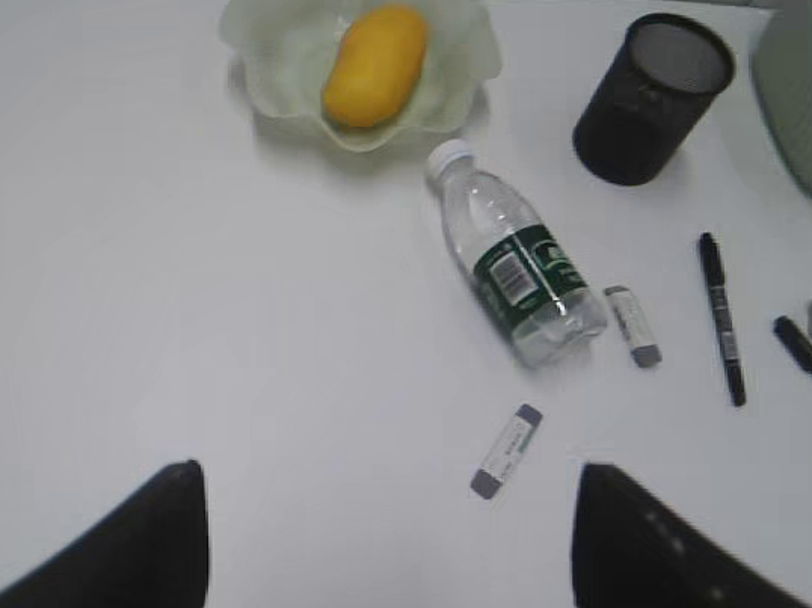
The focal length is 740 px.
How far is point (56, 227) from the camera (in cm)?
50.5
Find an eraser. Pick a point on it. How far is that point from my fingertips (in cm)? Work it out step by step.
Where the fingertips would meet: pixel (389, 536), depth ≈ 12.0 cm
Eraser: pixel (506, 453), depth ≈ 46.2 cm
Forward = object depth - fingertip depth = 46.2 - 12.0 = 34.2 cm
Right of the fingertips ≈ 8.0 cm
Down from the fingertips ≈ 4.9 cm
Straight-line distance = √(forward² + right² + down²) = √(34.2² + 8.0² + 4.9²) = 35.5 cm
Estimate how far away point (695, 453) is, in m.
0.491
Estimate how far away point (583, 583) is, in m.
0.115
